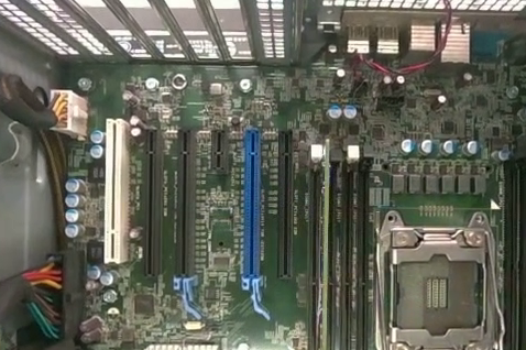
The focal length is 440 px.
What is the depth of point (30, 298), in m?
0.220
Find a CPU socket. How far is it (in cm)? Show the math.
Position in the image: (436, 293)
Opposite edges: (374, 293), (496, 291)
Size in pixels = sqrt((496 - 374)^2 + (293 - 291)^2) = 122 px
Actual size ≈ 7.8 cm
Depth = focal length * actual size / size in pixels = 440 * 7.8 / 122 = 28.1 cm
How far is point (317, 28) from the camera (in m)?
0.254
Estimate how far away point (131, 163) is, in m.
0.270
